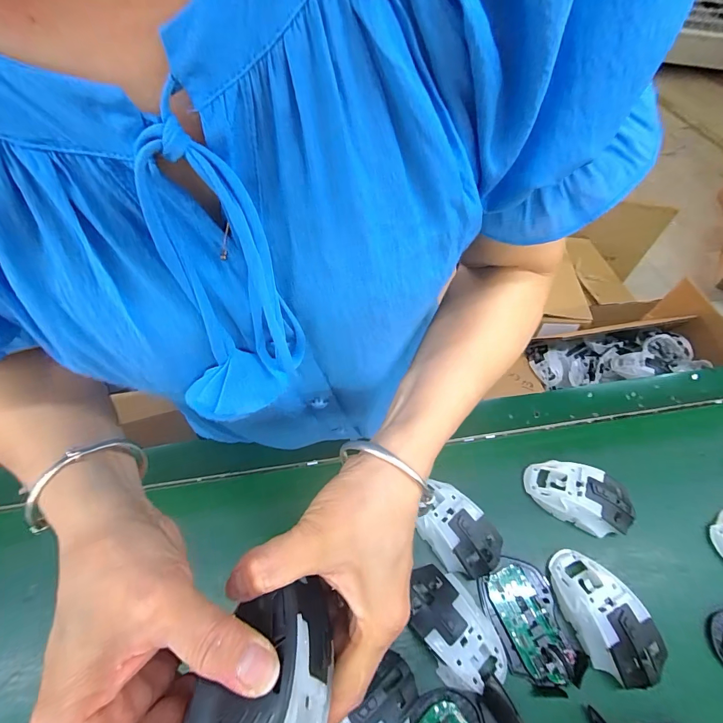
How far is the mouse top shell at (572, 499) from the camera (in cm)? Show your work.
Opposite edges: (525, 469), (634, 521)
Real size: about 14.2 cm
Apparent size = sqrt((634 - 525)^2 + (521 - 469)^2) = 121 px
Focal length: about 370 px
Distance = focal length * real size / apparent size = 370 * 14.2 / 121 = 43.4 cm
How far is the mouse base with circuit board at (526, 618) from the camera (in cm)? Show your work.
Opposite edges: (499, 562), (567, 696)
Real size: about 14.8 cm
Apparent size = sqrt((567 - 499)^2 + (696 - 562)^2) = 150 px
Distance = focal length * real size / apparent size = 370 * 14.8 / 150 = 36.5 cm
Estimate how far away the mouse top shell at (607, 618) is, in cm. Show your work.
Opposite edges: (565, 548), (648, 688)
Real size: about 15.9 cm
Apparent size = sqrt((648 - 565)^2 + (688 - 548)^2) = 163 px
Distance = focal length * real size / apparent size = 370 * 15.9 / 163 = 36.1 cm
